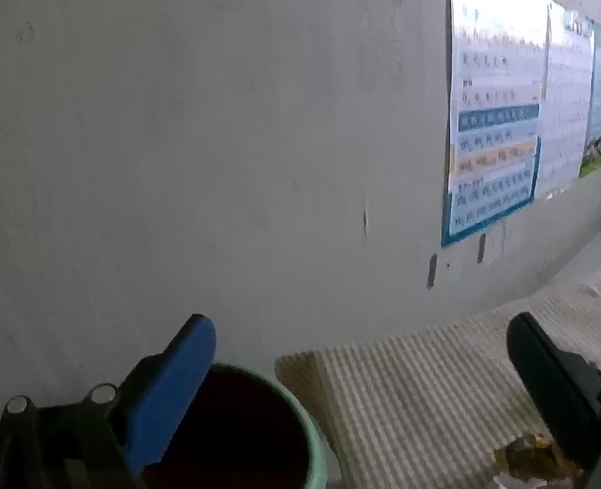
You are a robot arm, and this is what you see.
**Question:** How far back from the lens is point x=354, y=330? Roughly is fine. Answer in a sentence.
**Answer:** I'd say 27 inches.

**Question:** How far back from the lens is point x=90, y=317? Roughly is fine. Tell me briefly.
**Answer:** About 17 inches.

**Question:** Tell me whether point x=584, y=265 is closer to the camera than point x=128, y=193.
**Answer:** no

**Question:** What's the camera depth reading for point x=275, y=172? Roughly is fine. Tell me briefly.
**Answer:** Looks like 19 inches.

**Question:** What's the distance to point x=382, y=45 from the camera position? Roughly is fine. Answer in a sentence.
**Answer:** Point x=382, y=45 sits about 18 inches away.

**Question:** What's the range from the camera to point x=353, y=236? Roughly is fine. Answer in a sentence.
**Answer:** I'd say 23 inches.

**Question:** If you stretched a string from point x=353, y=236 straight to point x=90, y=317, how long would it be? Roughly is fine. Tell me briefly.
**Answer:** Just about 17 inches.

